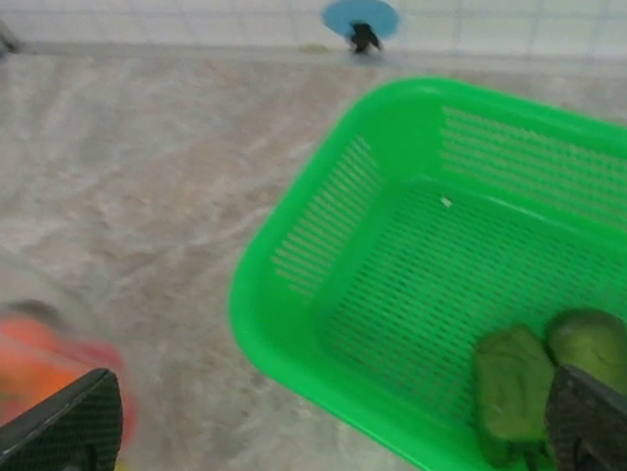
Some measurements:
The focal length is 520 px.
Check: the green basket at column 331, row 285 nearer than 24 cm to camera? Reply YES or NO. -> NO
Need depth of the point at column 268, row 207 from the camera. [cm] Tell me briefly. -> It's 50.8 cm away.
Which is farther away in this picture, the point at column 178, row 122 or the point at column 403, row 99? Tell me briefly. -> I think the point at column 178, row 122.
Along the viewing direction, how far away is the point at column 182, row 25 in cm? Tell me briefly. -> It's 66.1 cm away.
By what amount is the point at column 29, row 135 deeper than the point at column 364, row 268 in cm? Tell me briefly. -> 19.6 cm more distance.
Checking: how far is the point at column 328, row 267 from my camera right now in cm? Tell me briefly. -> Roughly 43.5 cm.
